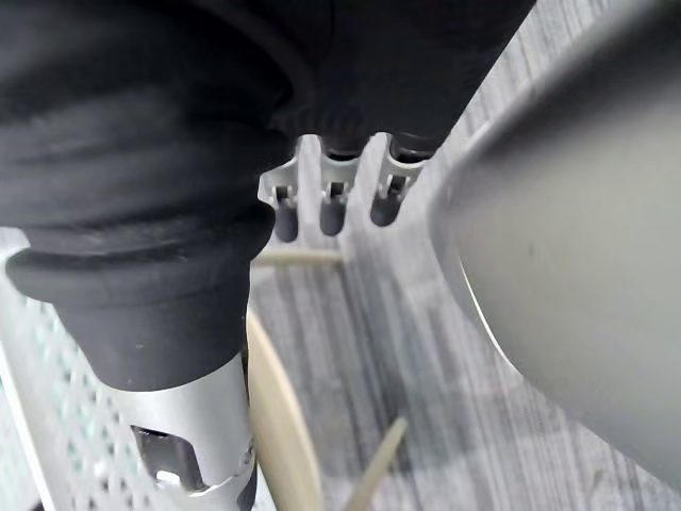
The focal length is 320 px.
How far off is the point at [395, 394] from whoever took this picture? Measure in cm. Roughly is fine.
58 cm

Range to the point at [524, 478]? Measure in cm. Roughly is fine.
50 cm

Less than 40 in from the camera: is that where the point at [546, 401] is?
Yes

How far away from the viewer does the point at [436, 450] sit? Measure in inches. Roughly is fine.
22 in

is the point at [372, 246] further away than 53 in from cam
No

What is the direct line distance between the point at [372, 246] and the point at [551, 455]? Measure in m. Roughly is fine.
0.43 m

